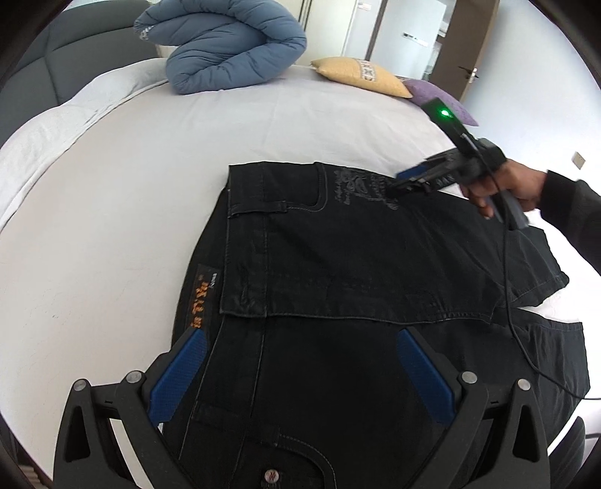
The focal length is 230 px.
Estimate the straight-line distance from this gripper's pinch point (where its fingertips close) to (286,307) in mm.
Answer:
28

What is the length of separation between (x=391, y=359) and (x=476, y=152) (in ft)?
0.921

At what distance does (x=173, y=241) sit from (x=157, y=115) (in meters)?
0.439

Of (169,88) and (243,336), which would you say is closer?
(243,336)

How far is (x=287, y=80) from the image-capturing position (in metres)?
0.685

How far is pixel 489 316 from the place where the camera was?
0.201 m

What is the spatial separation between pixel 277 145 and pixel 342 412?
370 mm

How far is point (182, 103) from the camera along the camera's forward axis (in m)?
0.451

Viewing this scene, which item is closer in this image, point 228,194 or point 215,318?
point 215,318

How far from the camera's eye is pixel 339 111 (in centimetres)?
51.9

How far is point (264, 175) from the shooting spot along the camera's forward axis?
245 millimetres

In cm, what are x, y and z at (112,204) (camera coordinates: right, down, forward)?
(-25.4, -7.1, 22.5)

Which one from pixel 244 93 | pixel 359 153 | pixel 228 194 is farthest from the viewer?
pixel 244 93

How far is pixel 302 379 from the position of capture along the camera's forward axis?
0.426 ft

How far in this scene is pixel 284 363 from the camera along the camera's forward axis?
0.440 ft

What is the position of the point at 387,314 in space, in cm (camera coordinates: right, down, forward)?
(6.9, 4.6, 17.6)

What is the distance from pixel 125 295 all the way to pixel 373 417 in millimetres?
230

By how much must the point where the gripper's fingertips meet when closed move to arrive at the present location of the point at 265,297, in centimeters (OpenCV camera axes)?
(-2.5, -0.7, 2.6)

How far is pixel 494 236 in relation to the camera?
0.305m

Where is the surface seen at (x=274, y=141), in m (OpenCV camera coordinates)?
(-0.048, -0.199, 0.358)

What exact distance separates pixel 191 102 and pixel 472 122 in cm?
117.3

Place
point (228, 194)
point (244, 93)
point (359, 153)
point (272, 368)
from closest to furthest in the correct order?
1. point (272, 368)
2. point (228, 194)
3. point (359, 153)
4. point (244, 93)

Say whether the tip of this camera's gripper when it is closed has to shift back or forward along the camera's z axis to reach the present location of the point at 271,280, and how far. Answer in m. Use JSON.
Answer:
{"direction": "forward", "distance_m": 0.036}

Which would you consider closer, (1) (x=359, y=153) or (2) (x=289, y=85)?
(1) (x=359, y=153)

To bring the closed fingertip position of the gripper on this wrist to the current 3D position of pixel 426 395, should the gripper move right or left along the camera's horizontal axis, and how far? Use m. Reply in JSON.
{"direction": "right", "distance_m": 0.049}

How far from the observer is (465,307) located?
20.1cm

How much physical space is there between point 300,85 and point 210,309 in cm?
82.3
